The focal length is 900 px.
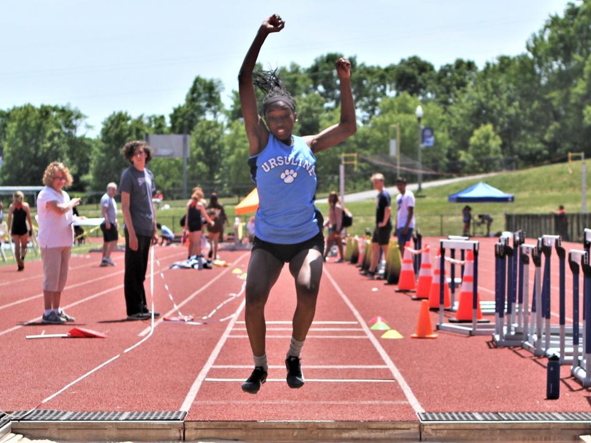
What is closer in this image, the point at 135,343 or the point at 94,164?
the point at 135,343

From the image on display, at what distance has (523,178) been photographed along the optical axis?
66.6 metres

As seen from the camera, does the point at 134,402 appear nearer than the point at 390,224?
Yes

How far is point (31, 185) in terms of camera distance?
70.0 meters

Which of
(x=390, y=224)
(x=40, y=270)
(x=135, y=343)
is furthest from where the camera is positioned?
(x=40, y=270)

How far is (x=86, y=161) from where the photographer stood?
256ft

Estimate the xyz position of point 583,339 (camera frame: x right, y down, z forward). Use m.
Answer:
(2.24, 0.92, 6.97)

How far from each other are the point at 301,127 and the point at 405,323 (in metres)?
48.4

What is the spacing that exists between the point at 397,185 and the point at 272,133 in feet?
37.0

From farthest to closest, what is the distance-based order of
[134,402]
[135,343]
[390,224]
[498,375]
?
[390,224], [135,343], [498,375], [134,402]

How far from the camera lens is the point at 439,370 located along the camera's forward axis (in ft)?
25.3

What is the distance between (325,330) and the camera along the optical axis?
33.8 ft

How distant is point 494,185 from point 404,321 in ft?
186

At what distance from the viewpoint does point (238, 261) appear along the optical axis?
25.2m

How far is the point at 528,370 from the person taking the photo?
7716 millimetres

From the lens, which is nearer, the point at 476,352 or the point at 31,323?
the point at 476,352

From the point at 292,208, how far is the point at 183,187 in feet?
207

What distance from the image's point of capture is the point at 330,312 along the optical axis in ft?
40.2

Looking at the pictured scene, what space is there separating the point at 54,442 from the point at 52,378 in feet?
6.68

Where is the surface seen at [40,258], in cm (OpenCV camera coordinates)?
(-731, 107, 2571)

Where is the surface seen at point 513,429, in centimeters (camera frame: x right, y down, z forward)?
(130, 124, 537)

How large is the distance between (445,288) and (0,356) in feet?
20.9

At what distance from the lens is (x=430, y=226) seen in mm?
48505
